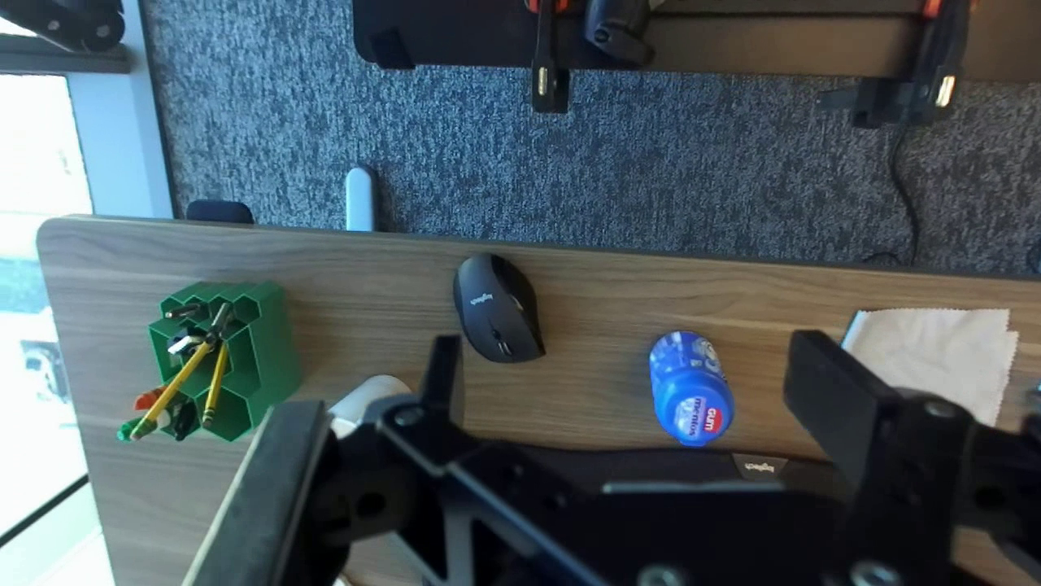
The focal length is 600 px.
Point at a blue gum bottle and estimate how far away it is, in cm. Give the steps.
Pixel: (690, 391)
Endpoints: (653, 402), (723, 375)
Apparent size = sqrt((723 - 653)**2 + (402 - 375)**2) = 75 px
Actual size ~ 5.4 cm
Distance from the camera = focal length * actual size / apparent size = 600 * 5.4 / 75 = 43.2 cm
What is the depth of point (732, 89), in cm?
111.3
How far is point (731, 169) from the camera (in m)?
1.158
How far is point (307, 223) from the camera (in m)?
1.332
